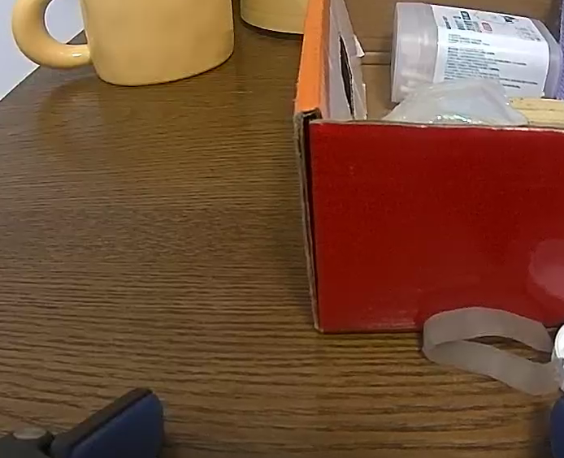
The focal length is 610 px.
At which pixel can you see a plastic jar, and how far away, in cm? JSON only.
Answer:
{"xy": [477, 45], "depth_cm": 26.8}

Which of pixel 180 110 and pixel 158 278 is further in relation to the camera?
pixel 180 110

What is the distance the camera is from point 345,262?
0.160 meters

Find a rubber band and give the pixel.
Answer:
(482,353)

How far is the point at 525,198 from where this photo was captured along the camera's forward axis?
141 millimetres

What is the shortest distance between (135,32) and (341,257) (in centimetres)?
23.8

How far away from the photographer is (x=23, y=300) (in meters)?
0.205

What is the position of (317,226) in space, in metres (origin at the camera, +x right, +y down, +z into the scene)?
(0.009, -0.001, 0.153)

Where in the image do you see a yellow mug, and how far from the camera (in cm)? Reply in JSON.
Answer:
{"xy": [144, 13], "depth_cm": 32.8}

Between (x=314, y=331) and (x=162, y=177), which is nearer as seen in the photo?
(x=314, y=331)

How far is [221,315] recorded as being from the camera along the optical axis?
0.192 m

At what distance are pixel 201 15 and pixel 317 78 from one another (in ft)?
0.709

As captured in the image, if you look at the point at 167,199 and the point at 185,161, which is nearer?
the point at 167,199

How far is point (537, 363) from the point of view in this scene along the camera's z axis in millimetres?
158

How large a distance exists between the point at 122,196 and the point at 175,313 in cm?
8.0

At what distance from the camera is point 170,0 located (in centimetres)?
32.7

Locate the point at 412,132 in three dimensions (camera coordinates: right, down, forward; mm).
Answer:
(29, -22, 133)

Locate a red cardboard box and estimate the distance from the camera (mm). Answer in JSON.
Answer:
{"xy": [526, 228], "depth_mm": 147}

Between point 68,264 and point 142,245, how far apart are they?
0.030 metres

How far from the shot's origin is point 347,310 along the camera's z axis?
6.75 inches

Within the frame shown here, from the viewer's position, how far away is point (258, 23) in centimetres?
41.5
